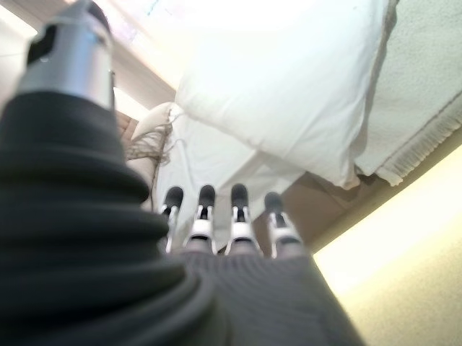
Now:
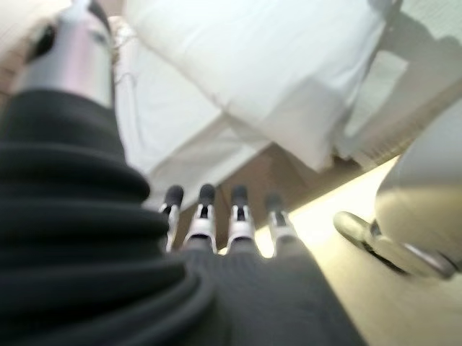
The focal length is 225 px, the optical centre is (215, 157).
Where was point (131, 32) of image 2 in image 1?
[180, 111]
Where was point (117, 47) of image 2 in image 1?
[169, 123]
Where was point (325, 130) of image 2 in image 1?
[343, 151]
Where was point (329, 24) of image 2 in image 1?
[327, 76]
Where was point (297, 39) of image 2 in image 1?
[305, 90]
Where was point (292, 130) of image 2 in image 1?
[315, 155]
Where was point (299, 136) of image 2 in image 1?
[322, 159]
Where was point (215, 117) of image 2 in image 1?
[251, 156]
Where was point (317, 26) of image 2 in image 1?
[318, 79]
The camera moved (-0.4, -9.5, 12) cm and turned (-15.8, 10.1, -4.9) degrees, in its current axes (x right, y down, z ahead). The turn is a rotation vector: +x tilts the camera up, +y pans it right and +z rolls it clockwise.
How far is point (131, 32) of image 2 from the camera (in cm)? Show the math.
Match in image 1: (180, 111)
Lens distortion: small
Without the rotation = (180, 111) rotated by (15.8, -10.1, 4.9) degrees = (139, 31)
Parallax in x = 139 - 131 = 8 px, too small to triangulate
Depth by eye ≈ 145.7 cm
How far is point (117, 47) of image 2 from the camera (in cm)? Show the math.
Match in image 1: (169, 123)
Lens distortion: small
Without the rotation = (169, 123) rotated by (15.8, -10.1, 4.9) degrees = (126, 44)
Parallax in x = 126 - 117 = 9 px, too small to triangulate
Depth by eye ≈ 142.3 cm
